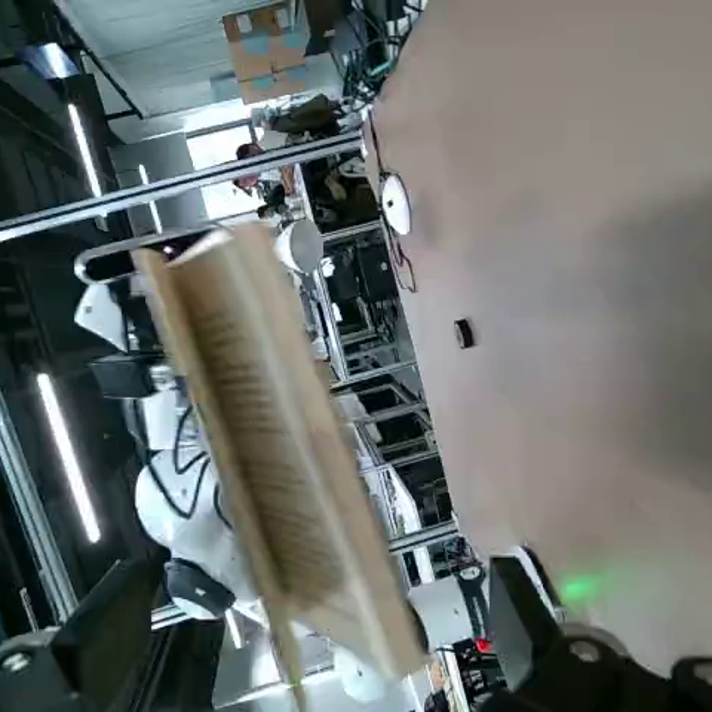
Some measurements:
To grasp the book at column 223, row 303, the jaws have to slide left.
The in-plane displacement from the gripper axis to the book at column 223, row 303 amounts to 4.1 centimeters left and 6.8 centimeters up.
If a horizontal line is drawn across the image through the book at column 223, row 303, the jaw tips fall below it.
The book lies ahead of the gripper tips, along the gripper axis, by 6.6 centimeters.
